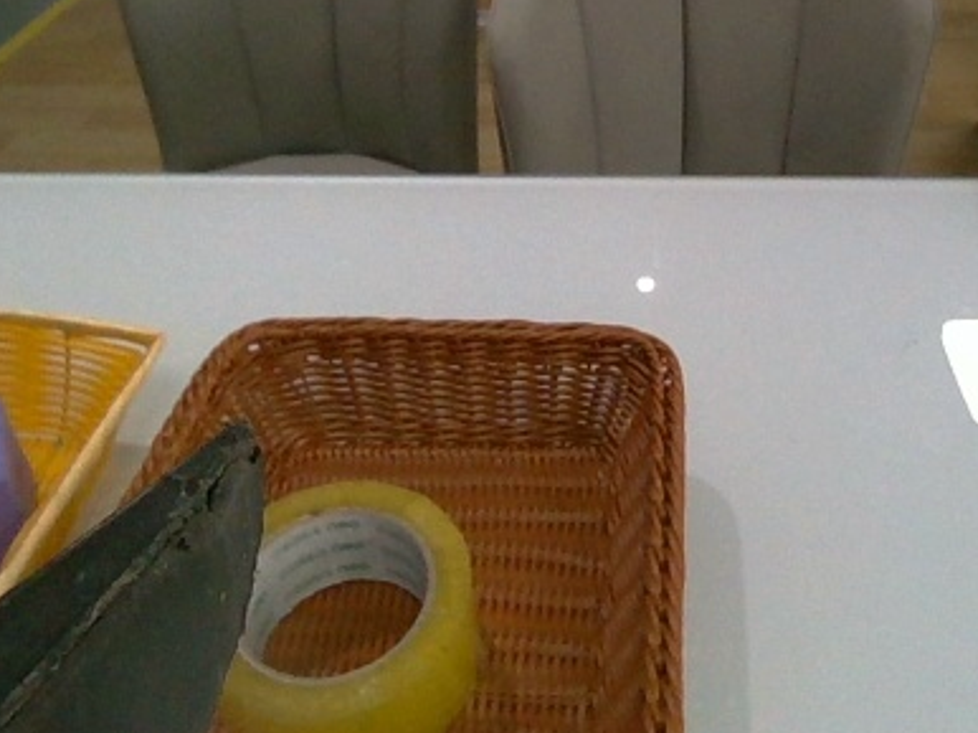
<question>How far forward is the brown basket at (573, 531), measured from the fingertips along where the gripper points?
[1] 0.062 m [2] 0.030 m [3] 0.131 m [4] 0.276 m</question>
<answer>4</answer>
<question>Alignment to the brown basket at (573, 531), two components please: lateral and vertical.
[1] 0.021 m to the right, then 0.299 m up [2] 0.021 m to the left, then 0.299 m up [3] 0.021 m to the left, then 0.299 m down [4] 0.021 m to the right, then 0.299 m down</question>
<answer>3</answer>
